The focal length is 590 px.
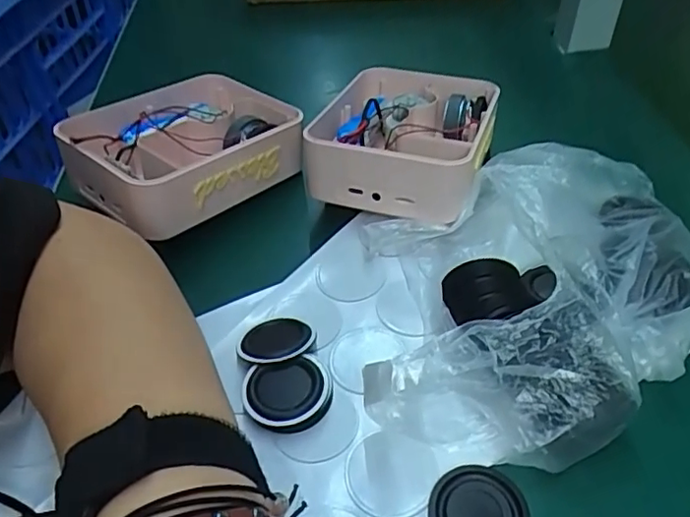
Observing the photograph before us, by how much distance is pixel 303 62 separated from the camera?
675 millimetres

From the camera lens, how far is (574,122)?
23.10 inches

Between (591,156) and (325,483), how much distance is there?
227 millimetres

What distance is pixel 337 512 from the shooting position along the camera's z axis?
0.238m

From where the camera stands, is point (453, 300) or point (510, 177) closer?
point (453, 300)

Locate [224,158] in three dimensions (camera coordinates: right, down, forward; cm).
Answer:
(-6.7, -5.6, 33.2)

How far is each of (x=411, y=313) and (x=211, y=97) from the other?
0.222 m

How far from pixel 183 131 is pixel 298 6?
291 mm

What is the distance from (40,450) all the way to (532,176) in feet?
0.883

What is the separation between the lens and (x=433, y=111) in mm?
359

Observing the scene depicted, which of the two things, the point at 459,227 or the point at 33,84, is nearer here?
the point at 459,227

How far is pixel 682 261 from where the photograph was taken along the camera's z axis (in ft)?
0.919

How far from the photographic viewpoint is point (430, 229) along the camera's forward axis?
32.3 centimetres

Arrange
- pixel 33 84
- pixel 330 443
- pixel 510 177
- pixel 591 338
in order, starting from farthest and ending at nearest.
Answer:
pixel 33 84
pixel 510 177
pixel 330 443
pixel 591 338

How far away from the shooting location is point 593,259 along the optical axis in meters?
0.273

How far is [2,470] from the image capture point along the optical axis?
0.862 ft

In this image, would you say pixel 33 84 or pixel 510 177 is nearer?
pixel 510 177

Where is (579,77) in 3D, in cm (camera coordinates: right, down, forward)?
(21.2, -16.4, 52.7)

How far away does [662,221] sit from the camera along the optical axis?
29.8 cm

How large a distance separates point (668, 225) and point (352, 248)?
0.548ft

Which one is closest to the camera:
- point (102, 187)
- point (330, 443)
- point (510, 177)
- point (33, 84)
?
point (330, 443)

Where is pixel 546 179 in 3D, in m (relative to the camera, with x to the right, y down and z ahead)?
(0.105, -0.041, 0.303)

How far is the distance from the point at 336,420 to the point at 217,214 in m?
0.152
